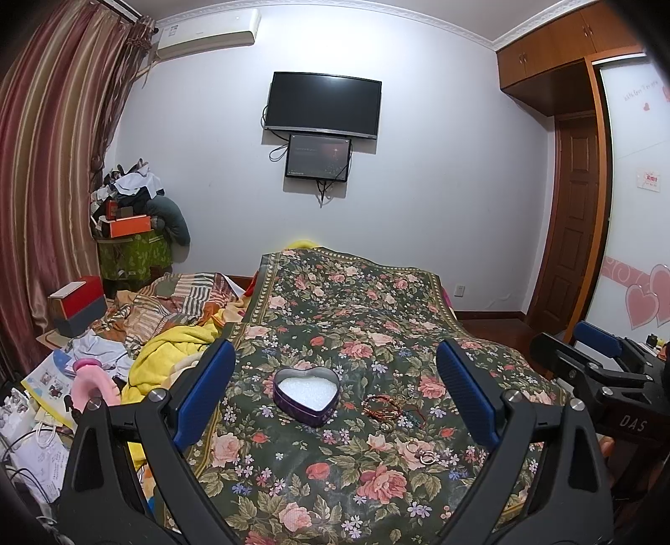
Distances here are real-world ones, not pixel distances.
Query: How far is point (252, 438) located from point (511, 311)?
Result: 100.0 inches
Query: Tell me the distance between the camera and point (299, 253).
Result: 38.7 inches
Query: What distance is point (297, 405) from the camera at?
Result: 12.3 inches
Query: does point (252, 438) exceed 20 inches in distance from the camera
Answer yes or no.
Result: no
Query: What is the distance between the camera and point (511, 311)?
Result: 80.8 inches
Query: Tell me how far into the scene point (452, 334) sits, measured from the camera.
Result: 29.6 inches
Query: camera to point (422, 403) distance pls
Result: 14.6 inches
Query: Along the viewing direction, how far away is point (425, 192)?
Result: 66.2 inches
